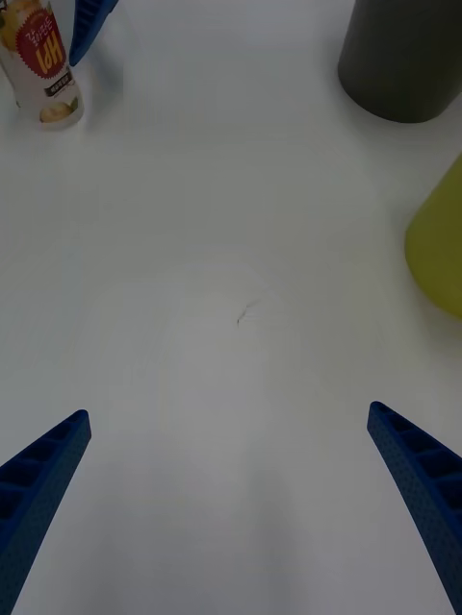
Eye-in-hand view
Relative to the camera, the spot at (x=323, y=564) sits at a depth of 28.0 centimetres.
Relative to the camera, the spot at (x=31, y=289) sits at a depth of 33.5 centimetres.
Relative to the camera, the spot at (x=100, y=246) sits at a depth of 36.1 centimetres.
